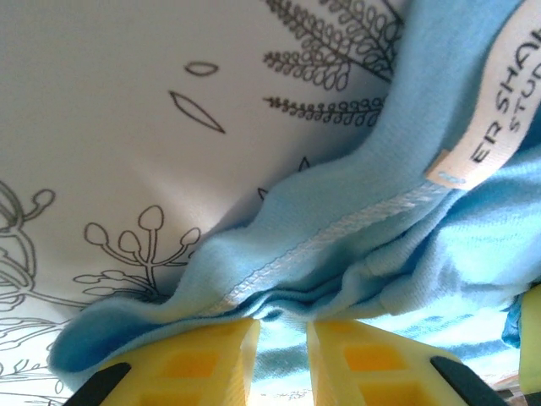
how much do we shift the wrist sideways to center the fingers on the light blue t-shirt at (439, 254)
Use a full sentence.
To be in line with the light blue t-shirt at (439, 254), the fingertips should slide 0.037 meters to the right.
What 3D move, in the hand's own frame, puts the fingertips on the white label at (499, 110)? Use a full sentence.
I can touch the white label at (499, 110) with my fingertips by moving 0.032 meters to the right, 0.063 meters up and 0.019 meters back.
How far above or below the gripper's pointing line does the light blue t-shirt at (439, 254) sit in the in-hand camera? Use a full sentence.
In the wrist camera image, the vertical offset of the light blue t-shirt at (439, 254) from the gripper's pointing line is 0.028 meters up.
